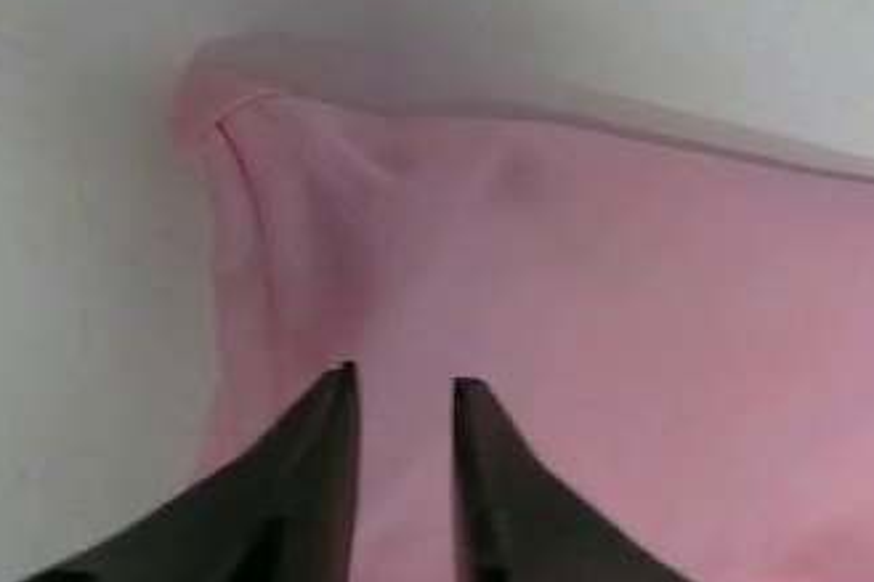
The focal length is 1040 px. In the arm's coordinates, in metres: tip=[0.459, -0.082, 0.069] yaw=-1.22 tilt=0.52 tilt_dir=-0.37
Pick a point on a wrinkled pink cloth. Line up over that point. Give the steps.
Wrinkled pink cloth: pixel (816, 384)
Going straight down, the gripper lands at: (317, 241)
Gap right in the image ≈ 0.123 m
Gap up in the image ≈ -0.060 m
Image right, in the arm's axes = (cos(yaw), sin(yaw)) = (cos(-1.22), sin(-1.22)) = (0.344, -0.939)
Image up, in the arm's axes = (-sin(yaw), cos(yaw)) = (0.939, 0.344)
Move = gap right × image right + gap up × image up = 0.123 × (0.344, -0.939) + (-0.060) × (0.939, 0.344) = (-0.014, -0.136) m
New position = tip + move = (0.459, -0.082) + (-0.014, -0.136) = (0.445, -0.218) m
Length of the move = √((-0.014)² + (-0.136)²) = 0.137 m
Already lined up (within 0.02 m)? 0.137 ≥ 0.02, so no
